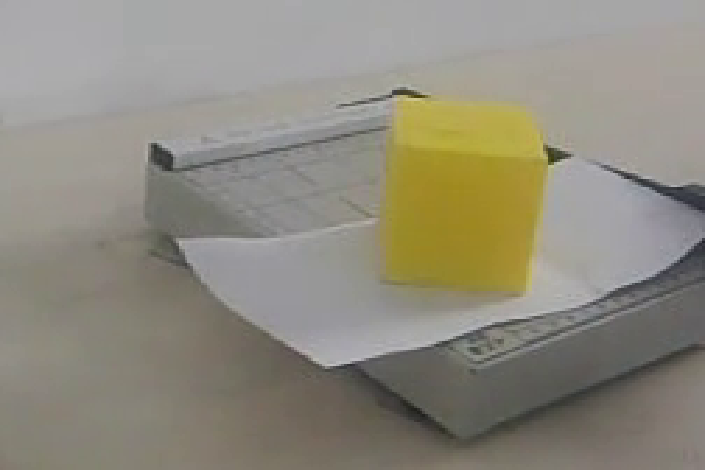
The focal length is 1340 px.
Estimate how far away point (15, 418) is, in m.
0.504
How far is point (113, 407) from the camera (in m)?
0.516
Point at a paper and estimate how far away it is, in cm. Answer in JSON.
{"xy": [314, 292], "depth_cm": 53.8}
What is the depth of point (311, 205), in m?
0.614
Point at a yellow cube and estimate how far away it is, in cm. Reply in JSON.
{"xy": [463, 160], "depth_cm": 53.0}
